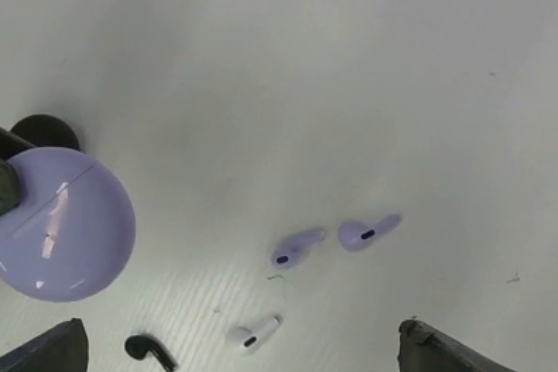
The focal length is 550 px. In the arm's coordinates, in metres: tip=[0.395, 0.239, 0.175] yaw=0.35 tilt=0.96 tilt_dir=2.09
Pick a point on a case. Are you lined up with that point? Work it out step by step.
Case: pixel (58, 222)
Going straight down, the gripper lands at: (309, 314)
Error right in the image ≈ -0.056 m
Error up in the image ≈ 0.031 m
Image right, in the arm's axes = (cos(yaw), sin(yaw)) = (cos(0.35), sin(0.35)) = (0.939, 0.343)
Image up, in the arm's axes = (-sin(yaw), cos(yaw)) = (-0.343, 0.939)
Move = error right · image right + error up · image up = -0.056 · (0.939, 0.343) + 0.031 · (-0.343, 0.939) = (-0.063, 0.010) m
Target = tip + move = (0.395, 0.239) + (-0.063, 0.010) = (0.332, 0.249) m
Distance to move = √((-0.063)² + 0.010²) = 0.064 m
Lined up (within 0.02 m)? 0.064 ≥ 0.02, so no
